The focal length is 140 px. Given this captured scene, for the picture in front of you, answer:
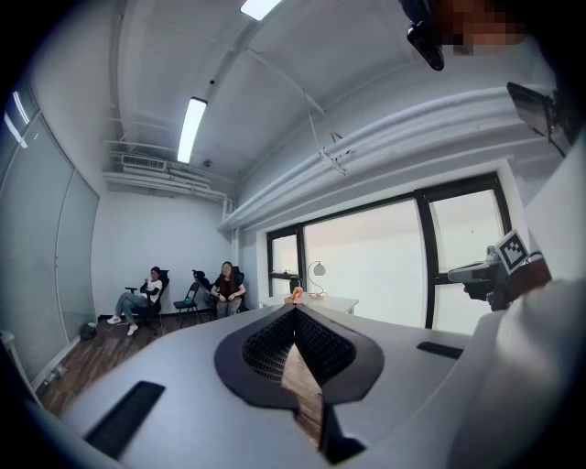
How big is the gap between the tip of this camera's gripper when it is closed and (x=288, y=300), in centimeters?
122.0

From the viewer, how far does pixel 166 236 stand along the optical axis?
232.6 centimetres

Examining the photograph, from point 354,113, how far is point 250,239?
2814 millimetres

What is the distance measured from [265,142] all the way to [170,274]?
3.238 meters

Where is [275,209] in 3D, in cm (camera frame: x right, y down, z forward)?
(-31.1, -44.6, 232.6)

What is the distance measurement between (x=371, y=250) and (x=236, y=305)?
2175 millimetres

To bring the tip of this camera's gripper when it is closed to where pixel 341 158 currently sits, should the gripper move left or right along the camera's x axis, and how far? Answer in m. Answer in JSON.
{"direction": "right", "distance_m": 0.425}

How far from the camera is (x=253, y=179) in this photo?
2.770 metres

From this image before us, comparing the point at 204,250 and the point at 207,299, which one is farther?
the point at 204,250

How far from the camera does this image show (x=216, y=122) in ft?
5.394

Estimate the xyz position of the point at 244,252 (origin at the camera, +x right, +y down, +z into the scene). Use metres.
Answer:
(-1.160, 0.401, 3.138)

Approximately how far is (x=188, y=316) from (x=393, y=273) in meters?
3.749

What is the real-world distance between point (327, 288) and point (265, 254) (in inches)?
57.18

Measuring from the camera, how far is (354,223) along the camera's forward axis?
168.6 centimetres

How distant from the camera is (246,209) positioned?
204.4cm

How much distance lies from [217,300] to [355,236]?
2571 mm

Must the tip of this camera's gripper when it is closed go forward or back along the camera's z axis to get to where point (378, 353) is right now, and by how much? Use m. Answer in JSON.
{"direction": "back", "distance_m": 0.058}

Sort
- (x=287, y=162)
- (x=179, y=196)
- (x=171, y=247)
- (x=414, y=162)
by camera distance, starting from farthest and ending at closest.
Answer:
(x=179, y=196), (x=171, y=247), (x=287, y=162), (x=414, y=162)

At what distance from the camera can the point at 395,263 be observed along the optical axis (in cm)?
130.1

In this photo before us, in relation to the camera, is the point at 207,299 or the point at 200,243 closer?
the point at 207,299

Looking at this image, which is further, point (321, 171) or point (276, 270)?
point (276, 270)

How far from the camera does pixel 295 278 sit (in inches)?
66.69

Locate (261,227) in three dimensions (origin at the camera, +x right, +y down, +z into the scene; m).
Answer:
(-0.622, -0.151, 2.649)

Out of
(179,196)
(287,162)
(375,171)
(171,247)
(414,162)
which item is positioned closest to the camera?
(414,162)

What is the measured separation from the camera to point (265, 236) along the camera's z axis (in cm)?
287.4

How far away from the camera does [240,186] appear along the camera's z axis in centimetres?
328.2

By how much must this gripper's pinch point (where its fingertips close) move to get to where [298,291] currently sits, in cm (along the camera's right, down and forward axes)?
(3.8, 50.5, 120.1)
